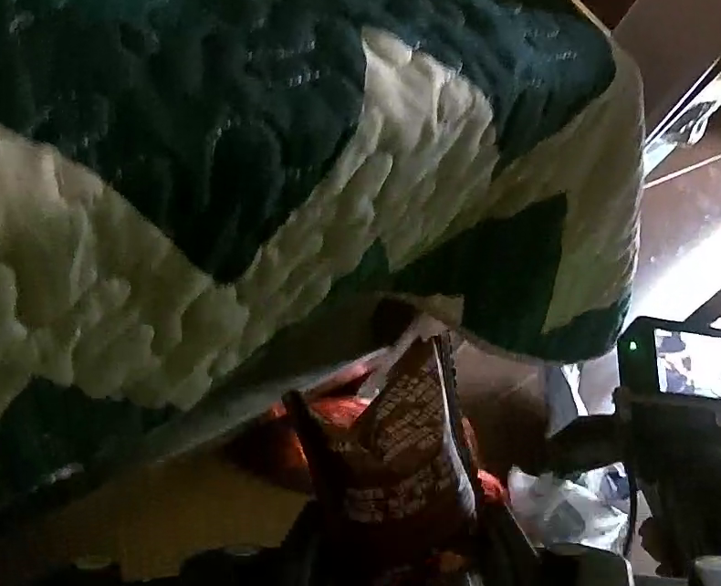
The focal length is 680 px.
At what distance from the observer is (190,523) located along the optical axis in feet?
1.60

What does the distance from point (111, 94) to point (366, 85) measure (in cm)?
8.3

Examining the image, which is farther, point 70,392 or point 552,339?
point 552,339

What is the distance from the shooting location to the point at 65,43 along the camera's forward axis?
0.19m

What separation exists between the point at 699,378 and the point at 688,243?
1.878ft

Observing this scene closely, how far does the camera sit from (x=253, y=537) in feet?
1.63

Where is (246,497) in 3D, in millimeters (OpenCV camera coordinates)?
(-90, 157, 513)

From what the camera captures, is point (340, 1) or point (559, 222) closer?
point (340, 1)

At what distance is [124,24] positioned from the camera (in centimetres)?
20.1

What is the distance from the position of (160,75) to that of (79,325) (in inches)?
3.05

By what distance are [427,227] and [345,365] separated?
0.705ft

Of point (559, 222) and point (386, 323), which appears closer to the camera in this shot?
point (559, 222)

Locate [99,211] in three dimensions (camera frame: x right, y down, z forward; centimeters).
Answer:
(-6.8, -2.2, 17.1)

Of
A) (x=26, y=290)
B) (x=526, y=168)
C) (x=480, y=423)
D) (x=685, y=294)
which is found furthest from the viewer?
(x=685, y=294)

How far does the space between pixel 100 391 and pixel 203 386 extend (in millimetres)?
62

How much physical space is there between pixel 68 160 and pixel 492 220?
0.26 meters

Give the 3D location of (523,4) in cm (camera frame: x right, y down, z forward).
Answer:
(7.4, -13.8, 29.7)

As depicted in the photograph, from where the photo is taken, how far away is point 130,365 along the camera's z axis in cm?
22.6

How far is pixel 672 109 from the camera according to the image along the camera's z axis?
0.40m

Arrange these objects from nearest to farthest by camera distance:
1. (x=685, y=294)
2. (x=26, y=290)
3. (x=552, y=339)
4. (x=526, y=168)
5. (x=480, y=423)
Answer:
(x=26, y=290), (x=526, y=168), (x=552, y=339), (x=480, y=423), (x=685, y=294)

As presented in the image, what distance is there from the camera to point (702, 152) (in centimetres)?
106.2

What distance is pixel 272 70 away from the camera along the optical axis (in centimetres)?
21.0

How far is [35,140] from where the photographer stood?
0.541 ft
